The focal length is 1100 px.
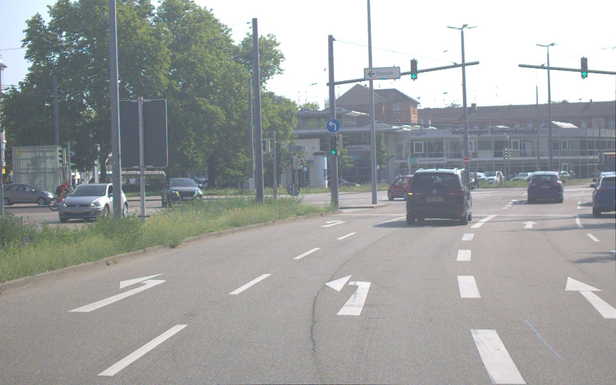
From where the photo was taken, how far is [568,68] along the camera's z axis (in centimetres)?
4448

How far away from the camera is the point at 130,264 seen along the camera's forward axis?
18.9m

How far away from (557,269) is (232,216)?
1338cm

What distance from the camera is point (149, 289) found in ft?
48.7

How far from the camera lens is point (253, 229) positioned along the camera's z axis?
96.2 feet

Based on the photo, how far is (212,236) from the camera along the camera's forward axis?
2540 centimetres

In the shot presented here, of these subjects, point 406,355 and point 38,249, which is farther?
point 38,249

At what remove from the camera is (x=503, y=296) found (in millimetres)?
13992

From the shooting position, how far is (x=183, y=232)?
23.0 m

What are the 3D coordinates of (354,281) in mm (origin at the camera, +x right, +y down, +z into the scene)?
(707, 1346, 16094)

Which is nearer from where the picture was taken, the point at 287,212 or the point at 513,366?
the point at 513,366

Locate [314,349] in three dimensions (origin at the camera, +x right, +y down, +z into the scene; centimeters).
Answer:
(8, 141, 972)

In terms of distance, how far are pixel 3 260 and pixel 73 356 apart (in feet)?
24.2

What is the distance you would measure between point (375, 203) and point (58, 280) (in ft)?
113

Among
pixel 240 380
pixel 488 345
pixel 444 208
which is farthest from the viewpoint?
pixel 444 208

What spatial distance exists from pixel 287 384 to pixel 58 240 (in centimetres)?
1162

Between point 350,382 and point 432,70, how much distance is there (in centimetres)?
3774

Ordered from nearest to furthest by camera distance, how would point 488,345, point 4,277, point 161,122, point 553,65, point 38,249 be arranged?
point 488,345, point 4,277, point 38,249, point 161,122, point 553,65

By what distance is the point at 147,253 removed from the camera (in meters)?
20.6

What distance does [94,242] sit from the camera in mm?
19050

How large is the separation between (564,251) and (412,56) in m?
24.0

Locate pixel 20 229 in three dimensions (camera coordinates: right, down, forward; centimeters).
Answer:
(-498, 71, 1918)

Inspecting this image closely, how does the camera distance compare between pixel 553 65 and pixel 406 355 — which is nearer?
pixel 406 355
